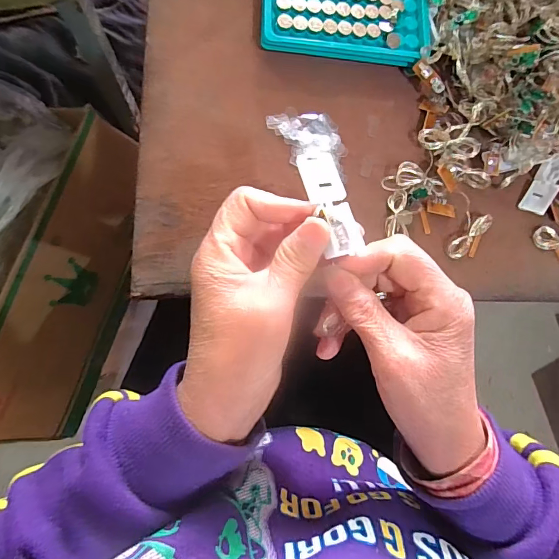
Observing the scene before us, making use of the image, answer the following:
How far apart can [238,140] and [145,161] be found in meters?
0.069

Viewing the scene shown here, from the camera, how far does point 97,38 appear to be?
1.706 feet

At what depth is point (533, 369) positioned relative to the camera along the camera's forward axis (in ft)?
3.555

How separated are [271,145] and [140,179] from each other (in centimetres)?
9.9

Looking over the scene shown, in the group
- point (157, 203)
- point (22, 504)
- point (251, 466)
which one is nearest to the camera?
point (22, 504)

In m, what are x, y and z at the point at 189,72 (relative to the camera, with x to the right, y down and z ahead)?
(-0.067, -0.155, 0.299)

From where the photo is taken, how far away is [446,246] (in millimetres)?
316

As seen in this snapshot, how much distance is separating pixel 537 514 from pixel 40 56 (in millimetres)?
855

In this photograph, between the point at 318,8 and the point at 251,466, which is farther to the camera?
the point at 318,8

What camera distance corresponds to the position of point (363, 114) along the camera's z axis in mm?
320

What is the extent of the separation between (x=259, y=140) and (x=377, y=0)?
14.6cm

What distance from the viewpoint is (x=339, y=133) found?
313mm

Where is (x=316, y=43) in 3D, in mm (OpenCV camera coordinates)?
(29, -183, 306)

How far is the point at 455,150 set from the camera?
312 mm

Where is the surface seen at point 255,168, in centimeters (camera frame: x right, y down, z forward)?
(-1.7, -8.5, 30.5)

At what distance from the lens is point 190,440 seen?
7.90 inches

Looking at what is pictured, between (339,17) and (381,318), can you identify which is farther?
(339,17)

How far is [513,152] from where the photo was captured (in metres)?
0.323

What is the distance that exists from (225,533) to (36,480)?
111 mm

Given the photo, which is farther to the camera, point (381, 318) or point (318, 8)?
point (318, 8)

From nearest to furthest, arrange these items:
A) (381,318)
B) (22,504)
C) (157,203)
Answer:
1. (381,318)
2. (22,504)
3. (157,203)

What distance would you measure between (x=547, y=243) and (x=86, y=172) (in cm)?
52.1

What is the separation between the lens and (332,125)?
1.025ft
